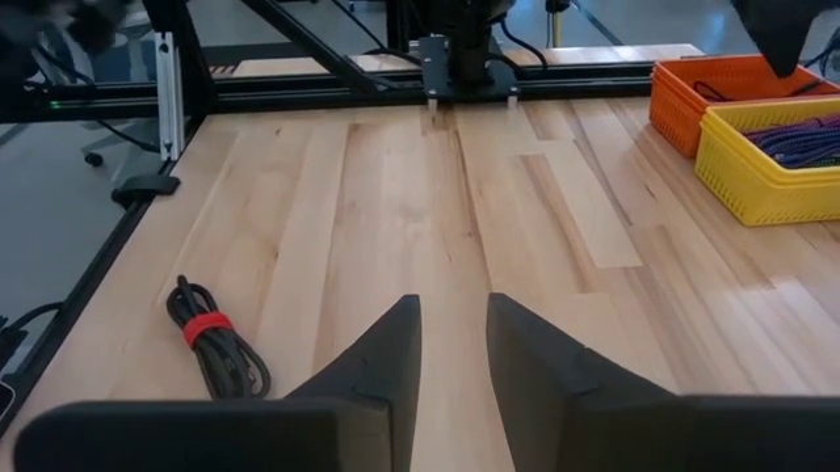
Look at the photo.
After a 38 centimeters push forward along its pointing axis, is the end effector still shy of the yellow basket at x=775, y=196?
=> No.
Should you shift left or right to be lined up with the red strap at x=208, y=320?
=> Left.
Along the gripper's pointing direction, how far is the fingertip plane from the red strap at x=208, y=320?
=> 16.6 centimeters.
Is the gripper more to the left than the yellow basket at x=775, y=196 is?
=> Yes.
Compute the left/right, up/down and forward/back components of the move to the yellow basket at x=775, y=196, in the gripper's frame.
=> 29.2 centimeters to the right, 3.5 centimeters down, 25.1 centimeters forward.
